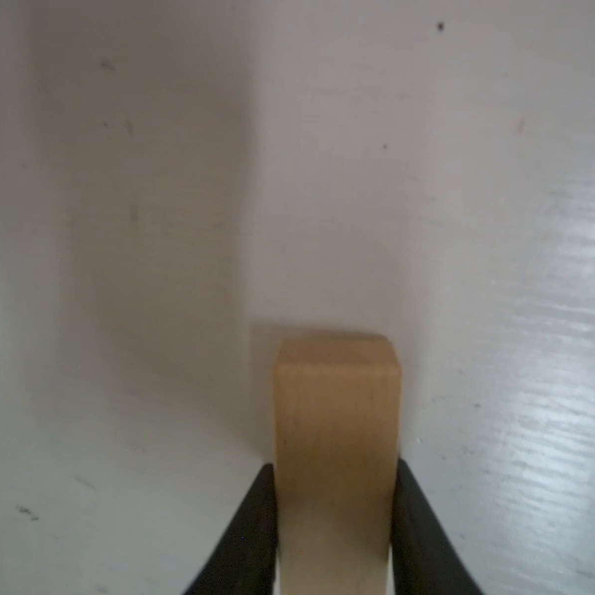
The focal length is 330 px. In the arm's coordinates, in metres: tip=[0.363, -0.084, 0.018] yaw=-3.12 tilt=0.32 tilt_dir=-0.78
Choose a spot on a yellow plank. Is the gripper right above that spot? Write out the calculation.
Yellow plank: pixel (317, 503)
Spot straight below the gripper: (325, 483)
Offset right in the picture ≈ 0.001 m
Offset up in the picture ≈ 0.009 m (as if seen from straight overhead; perspective puts the point's pixel below the landing spot)
Picture right, in the arm's axes = (cos(yaw), sin(yaw)) = (cos(-3.12), sin(-3.12)) = (-1.000, -0.022)
Picture up, in the arm's axes = (-sin(yaw), cos(yaw)) = (0.022, -1.000)
Move = offset right × picture right + offset up × picture up = 0.001 × (-1.000, -0.022) + 0.009 × (0.022, -1.000) = (-0.001, -0.009) m
New position = tip + move = (0.363, -0.084) + (-0.001, -0.009) = (0.362, -0.093) m
Length of the move = √((-0.001)² + (-0.009)²) = 0.009 m
Lined up (within 0.02 m)? 0.009 < 0.02, so yes
